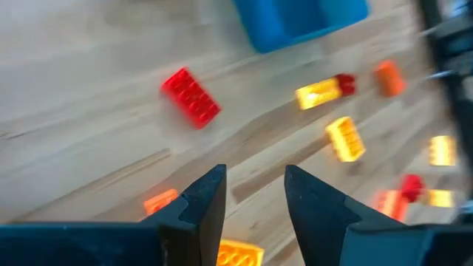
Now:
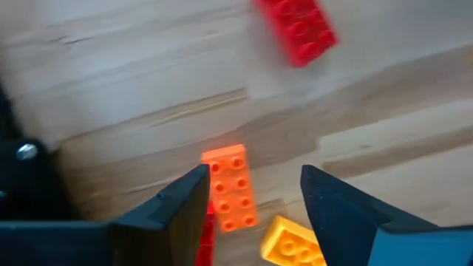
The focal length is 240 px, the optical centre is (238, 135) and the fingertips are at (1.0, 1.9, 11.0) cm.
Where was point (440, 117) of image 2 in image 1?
[291, 142]
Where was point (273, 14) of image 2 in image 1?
[178, 99]
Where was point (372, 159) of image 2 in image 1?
[261, 179]
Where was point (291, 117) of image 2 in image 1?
[203, 162]
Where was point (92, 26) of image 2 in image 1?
[36, 121]
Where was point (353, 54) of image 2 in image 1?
[231, 115]
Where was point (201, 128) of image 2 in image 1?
[139, 184]
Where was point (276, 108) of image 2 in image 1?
[191, 158]
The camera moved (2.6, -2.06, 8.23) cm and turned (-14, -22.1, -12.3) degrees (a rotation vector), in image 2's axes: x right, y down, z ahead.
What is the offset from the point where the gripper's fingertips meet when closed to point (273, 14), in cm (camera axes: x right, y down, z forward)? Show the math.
In image 1: (178, 99)
Lens distortion: small, but the parallax is too slight for a reliable depth
Depth by eye ≈ 16.6 cm
Right of the camera = (x − centre x) × depth / focal length = (273 − 238) × 16.6 / 240 = 2.4 cm
Down from the camera = (y − centre y) × depth / focal length = (14 − 135) × 16.6 / 240 = -8.4 cm
From the fingertips = (right, down, depth) − fingertips = (2.4, -8.4, 16.6) − (1.0, 1.9, 11.0) = (1.4, -10.3, 5.6) cm
Would closing now pinch that exact spot? no
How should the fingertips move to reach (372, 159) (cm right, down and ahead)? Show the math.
In image 1: (261, 179)
Lens distortion: small
With the camera's turn undone = (261, 179) rotated by (14, 22.1, 12.3) degrees = (357, 136)
Disparity in y = 136 − 159 = -23 px
Pixels from centre = 136 − 135 = 1 px
Depth = (focal length × move down − pixels from centre × move ahead) / disparity = (240 × (-2.06) − 1 × 8.23) / (-23) = (-494.4 − 8.23) / (-23) = -502.63 / (-23) = 21.9 cm
Right of the camera ≈ 12.4 cm
Down from the camera ≈ 2.3 cm
From the fingertips = (right, down, depth) − fingertips = (12.4, 2.3, 21.9) − (1.0, 1.9, 11.0) = (11.4, 0.4, 10.9) cm
Would closing now pinch that exact spot? no
